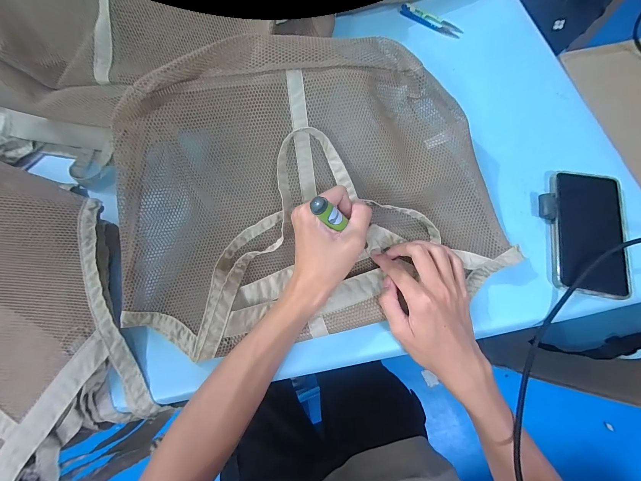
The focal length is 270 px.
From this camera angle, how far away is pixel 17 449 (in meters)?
0.287

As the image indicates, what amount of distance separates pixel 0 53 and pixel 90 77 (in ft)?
0.355

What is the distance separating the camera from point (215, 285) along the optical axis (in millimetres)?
342

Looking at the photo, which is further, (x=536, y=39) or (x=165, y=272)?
(x=536, y=39)

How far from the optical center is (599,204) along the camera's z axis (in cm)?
35.6

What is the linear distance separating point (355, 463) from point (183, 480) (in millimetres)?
301

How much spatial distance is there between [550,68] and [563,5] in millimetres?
433

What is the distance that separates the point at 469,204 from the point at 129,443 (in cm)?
66.3

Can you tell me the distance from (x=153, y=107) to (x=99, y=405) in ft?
1.188

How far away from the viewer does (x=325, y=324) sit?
32.4 centimetres

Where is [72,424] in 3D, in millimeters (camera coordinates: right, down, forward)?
(-278, 207, 305)

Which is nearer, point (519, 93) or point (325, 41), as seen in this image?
point (325, 41)

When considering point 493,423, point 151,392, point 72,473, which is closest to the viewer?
point 493,423

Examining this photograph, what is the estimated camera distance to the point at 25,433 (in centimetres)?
29.2

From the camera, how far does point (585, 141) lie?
40.1 centimetres

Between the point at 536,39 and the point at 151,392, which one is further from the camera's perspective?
the point at 536,39

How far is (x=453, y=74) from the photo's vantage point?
1.474 ft

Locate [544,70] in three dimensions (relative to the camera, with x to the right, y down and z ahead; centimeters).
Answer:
(36.4, -27.7, 44.5)

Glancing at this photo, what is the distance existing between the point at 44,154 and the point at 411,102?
59.1 centimetres

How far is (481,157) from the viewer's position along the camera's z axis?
0.405 metres

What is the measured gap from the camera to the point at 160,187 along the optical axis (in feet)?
1.130

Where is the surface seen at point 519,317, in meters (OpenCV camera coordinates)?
(0.242, 0.093, 0.333)

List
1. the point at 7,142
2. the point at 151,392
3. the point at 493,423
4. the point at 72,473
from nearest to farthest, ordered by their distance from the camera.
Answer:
the point at 493,423 < the point at 151,392 < the point at 72,473 < the point at 7,142
